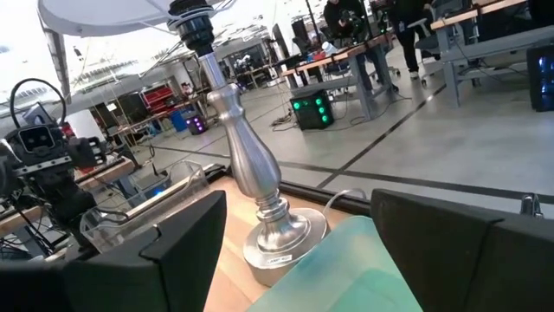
Question: I want to know how far the spot at (344,113) is from the camera.
[A] 4.05 meters
[B] 2.30 meters
Answer: [A]

Question: Estimate the distance between the camera and the spot at (328,185).
[A] 3.58 meters
[B] 2.38 meters
Answer: [B]

Question: Distance of the spot at (241,41) from the lens?
[A] 9.46 meters
[B] 4.85 meters
Answer: [B]

Question: Let me know the depth of the spot at (328,97).
[A] 0.93 meters
[B] 0.46 meters
[C] 3.78 meters
[D] 1.87 meters
Answer: [C]

Question: What's the camera depth reading for the spot at (91,68)?
[A] 7.80 meters
[B] 4.18 meters
Answer: [B]

Question: What's the distance to the spot at (380,44) from the camera position?
[A] 6.02 meters
[B] 1.99 meters
[C] 3.46 meters
Answer: [C]

Question: If I'm looking through this camera, how far away is the spot at (307,24)?
[A] 2.21 meters
[B] 4.27 meters
Answer: [B]

